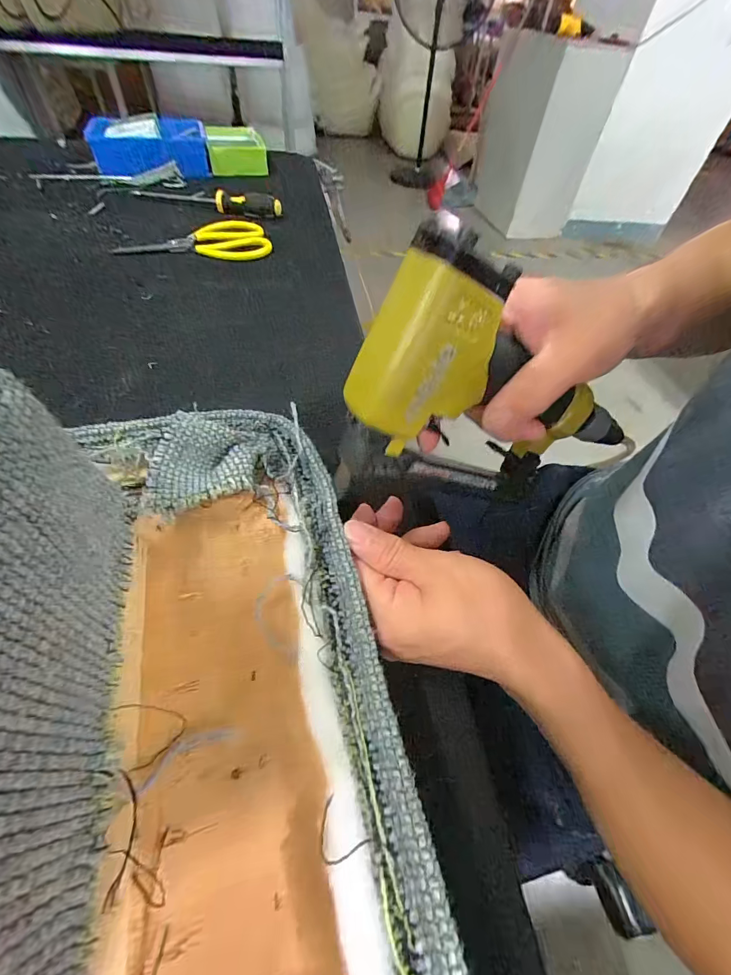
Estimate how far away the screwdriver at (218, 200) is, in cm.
63.9
